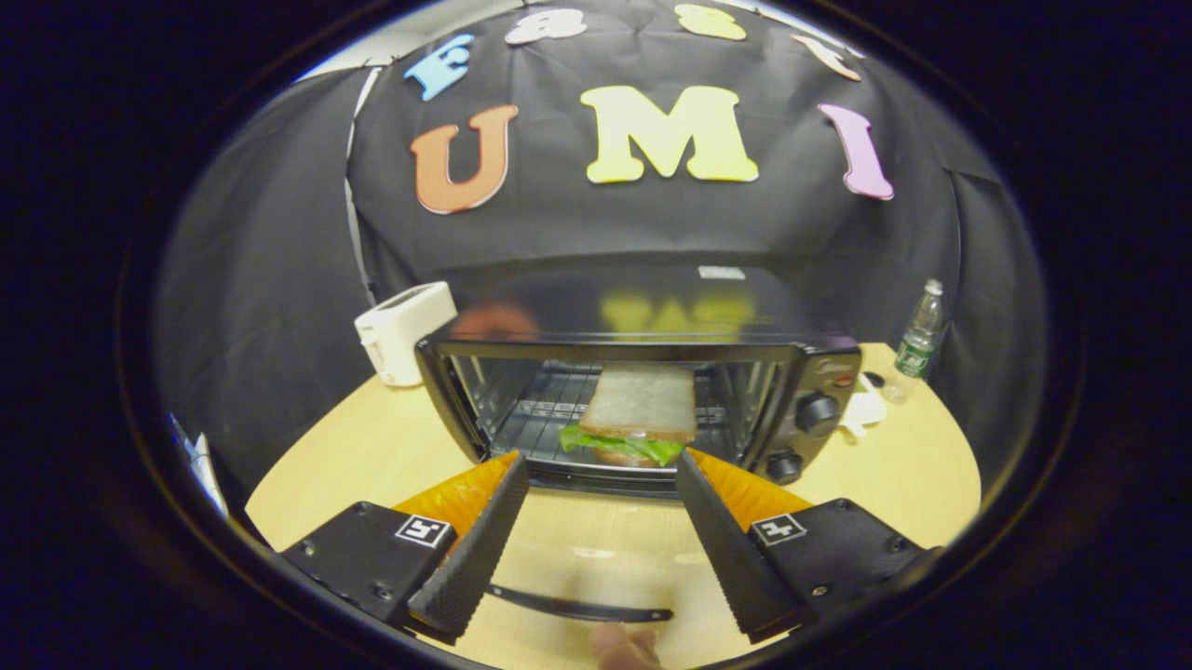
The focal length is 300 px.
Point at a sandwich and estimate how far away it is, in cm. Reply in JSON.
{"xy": [635, 426], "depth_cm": 27.8}
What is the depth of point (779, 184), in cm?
44.7
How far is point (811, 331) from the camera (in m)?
0.177
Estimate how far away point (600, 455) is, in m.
0.286
